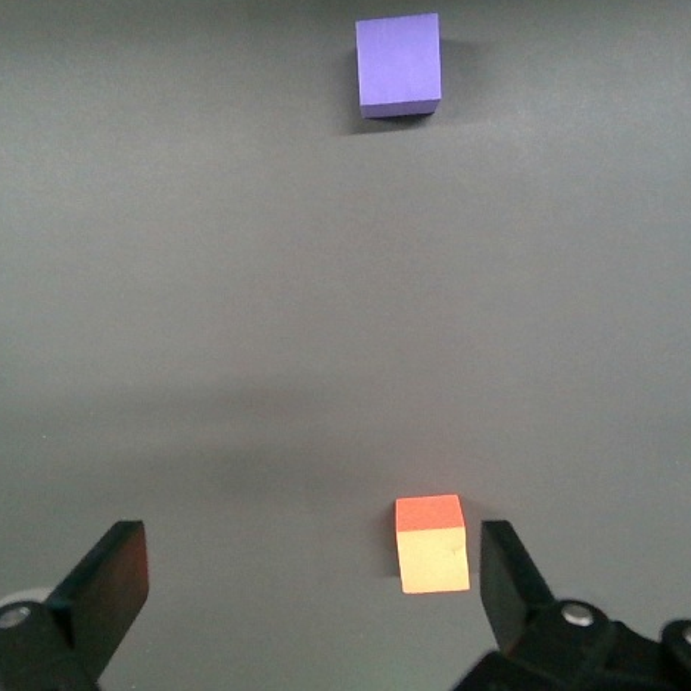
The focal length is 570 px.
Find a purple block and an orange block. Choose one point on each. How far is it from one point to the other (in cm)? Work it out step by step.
Purple block: at (400, 62), depth: about 42.8 cm
Orange block: at (433, 542), depth: about 50.1 cm
Gap across the image: about 39.0 cm
Depth gap = 50.1 - 42.8 = 7.3 cm
Straight-line distance = sqrt(gap across the image^2 + depth gap^2) = sqrt(39.0^2 + 7.3^2) = 39.7 cm
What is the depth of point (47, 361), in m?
0.56
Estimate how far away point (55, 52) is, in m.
0.50
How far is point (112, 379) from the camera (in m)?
0.56
